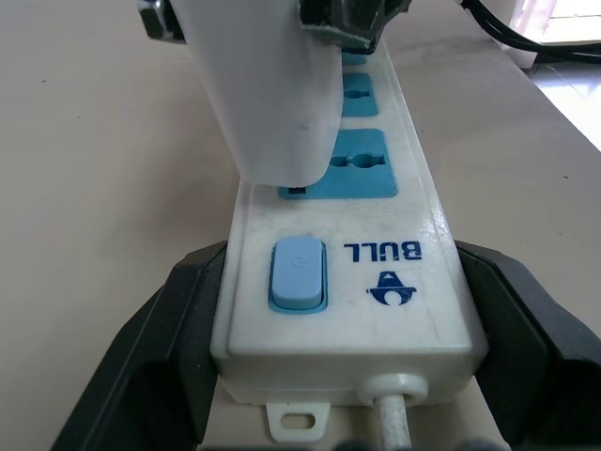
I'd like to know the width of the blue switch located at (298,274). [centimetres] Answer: 1.3 cm
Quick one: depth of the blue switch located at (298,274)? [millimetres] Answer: 82 mm
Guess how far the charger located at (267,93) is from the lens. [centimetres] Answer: 6.9 cm
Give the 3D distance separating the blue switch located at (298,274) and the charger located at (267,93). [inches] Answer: 1.5 in
